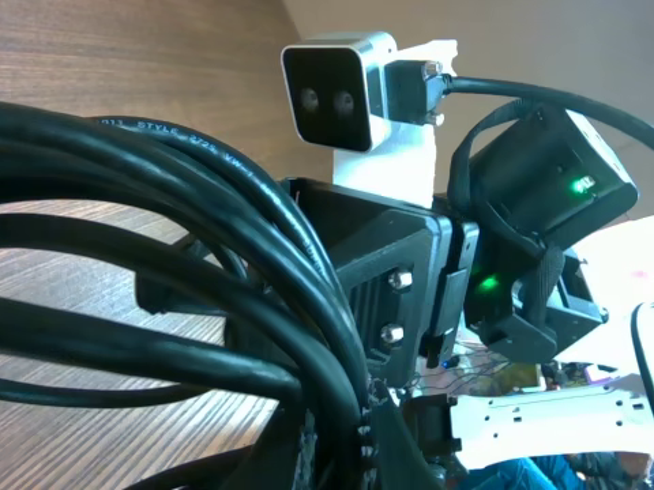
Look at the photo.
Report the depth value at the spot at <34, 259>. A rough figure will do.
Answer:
0.33 meters.
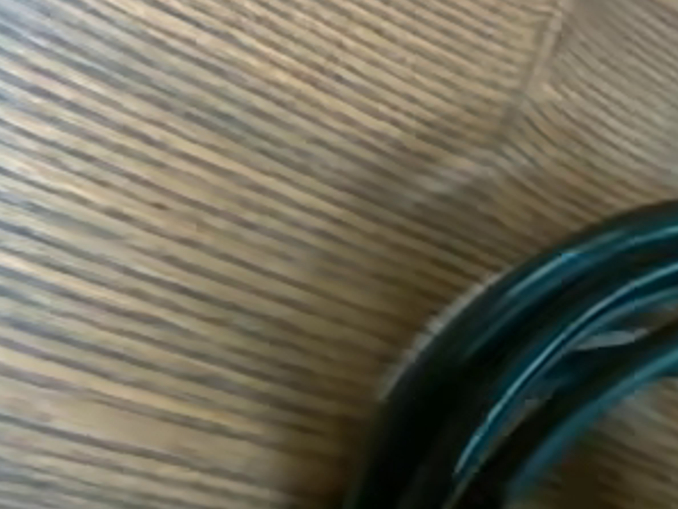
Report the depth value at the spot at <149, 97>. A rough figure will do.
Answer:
0.10 meters.
